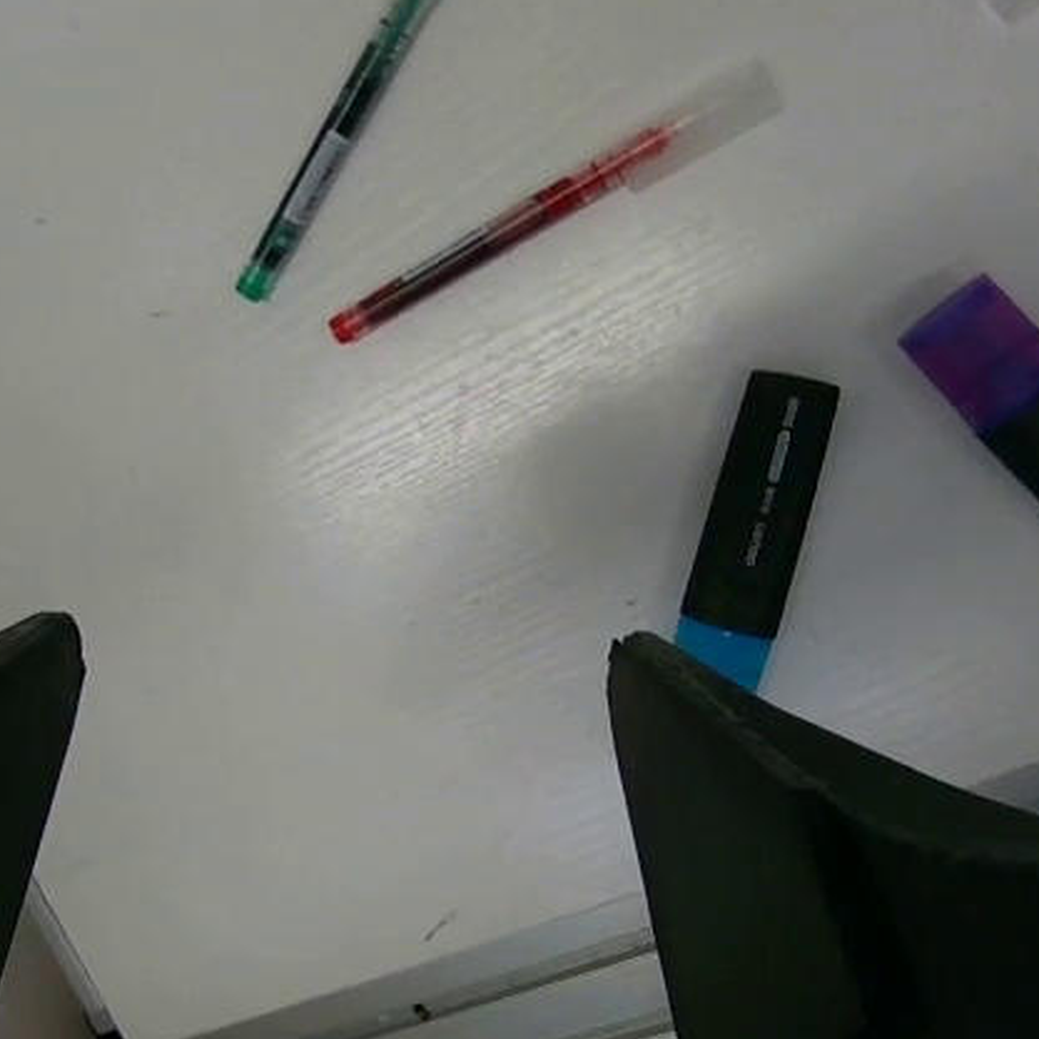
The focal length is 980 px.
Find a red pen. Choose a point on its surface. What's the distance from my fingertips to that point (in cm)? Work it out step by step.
Where the fingertips would meet: at (339, 644), depth ≈ 14.9 cm
Red pen: at (741, 100), depth ≈ 26.5 cm
Forward = object depth − fingertip depth = 26.5 − 14.9 = 11.6 cm
Right of the fingertips ≈ 10.5 cm
Down from the fingertips ≈ -13.5 cm
Distance = √(forward² + right² + down²) = √(11.6² + 10.5² + (-13.5)²) = 20.7 cm
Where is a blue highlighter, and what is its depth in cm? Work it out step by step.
Pixel: (763, 499)
Edge pixels: (707, 514), (803, 541)
Size in pixels = √((803 − 707)² + (541 − 514)²) = 100 px
True size ≈ 2.7 cm
Distance from the camera = focal length × true size ÷ size in pixels = 980 × 2.7 ÷ 100 = 26.5 cm
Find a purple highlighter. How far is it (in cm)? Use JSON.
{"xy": [1017, 389], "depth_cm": 24.3}
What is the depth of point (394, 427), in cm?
31.5
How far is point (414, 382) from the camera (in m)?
0.31
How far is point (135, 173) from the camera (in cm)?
32.8
